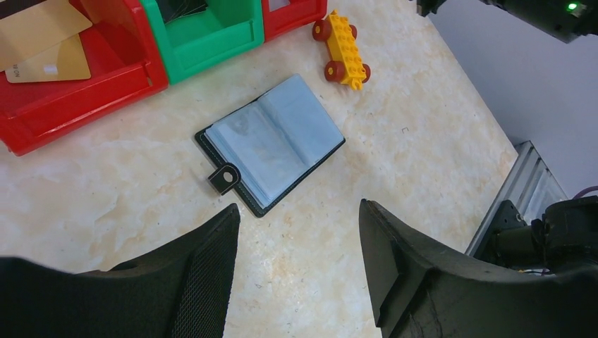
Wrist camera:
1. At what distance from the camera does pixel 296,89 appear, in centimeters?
Maybe 35.4 centimeters.
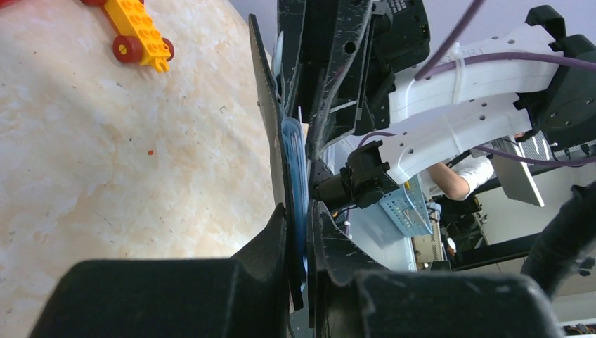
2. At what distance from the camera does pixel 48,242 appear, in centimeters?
Maybe 20.5 centimeters.
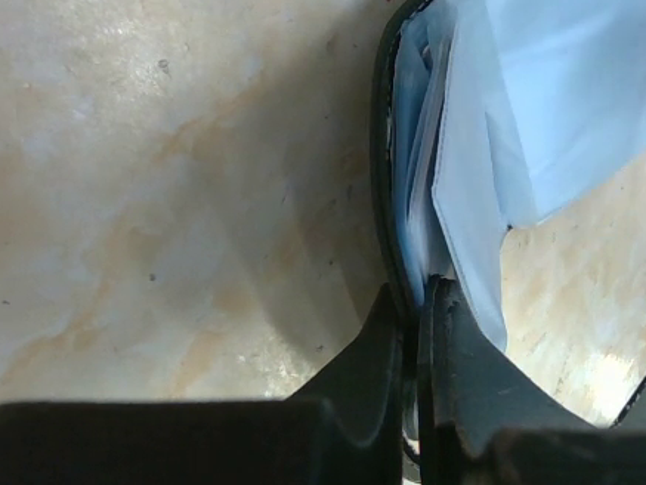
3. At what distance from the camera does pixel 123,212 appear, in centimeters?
Maybe 13.4 centimeters.
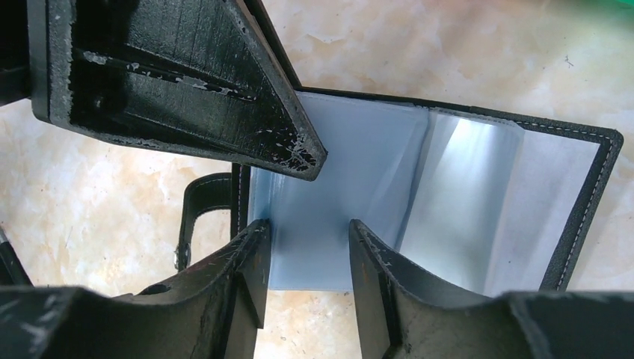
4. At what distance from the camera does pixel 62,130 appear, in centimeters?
Maybe 29.5 centimeters.
